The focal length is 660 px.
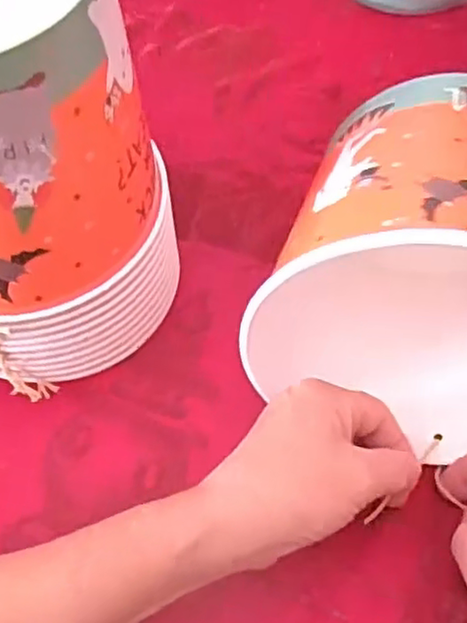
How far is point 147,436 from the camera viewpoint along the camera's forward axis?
375 mm

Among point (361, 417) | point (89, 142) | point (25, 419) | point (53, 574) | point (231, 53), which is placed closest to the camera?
point (53, 574)

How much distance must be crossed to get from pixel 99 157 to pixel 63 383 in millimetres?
150

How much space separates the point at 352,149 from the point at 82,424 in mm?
207

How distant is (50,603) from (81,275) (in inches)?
6.31

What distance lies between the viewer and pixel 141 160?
1.121 ft

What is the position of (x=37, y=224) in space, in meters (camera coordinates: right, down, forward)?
(-0.090, -0.039, 0.303)

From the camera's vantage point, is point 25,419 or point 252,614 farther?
point 25,419

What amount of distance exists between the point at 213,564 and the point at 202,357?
0.156m

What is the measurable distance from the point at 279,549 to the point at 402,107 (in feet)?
0.714

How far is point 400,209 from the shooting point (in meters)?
0.277

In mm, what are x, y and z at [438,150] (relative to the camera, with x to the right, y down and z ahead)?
(86, -67, 302)

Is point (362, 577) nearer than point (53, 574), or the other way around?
point (53, 574)

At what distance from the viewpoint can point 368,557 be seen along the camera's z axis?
1.111 ft

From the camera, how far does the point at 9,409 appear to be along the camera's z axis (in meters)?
0.385

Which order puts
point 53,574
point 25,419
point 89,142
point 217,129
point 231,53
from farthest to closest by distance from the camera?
point 231,53 > point 217,129 > point 25,419 > point 89,142 > point 53,574

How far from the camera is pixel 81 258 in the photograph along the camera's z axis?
33.1cm

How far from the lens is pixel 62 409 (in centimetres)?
38.4

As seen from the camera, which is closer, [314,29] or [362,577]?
[362,577]

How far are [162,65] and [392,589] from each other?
1.383ft

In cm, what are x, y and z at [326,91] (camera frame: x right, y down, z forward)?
(6.8, -16.2, 53.0)

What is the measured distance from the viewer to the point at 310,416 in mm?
304

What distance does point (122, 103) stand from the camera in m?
0.312
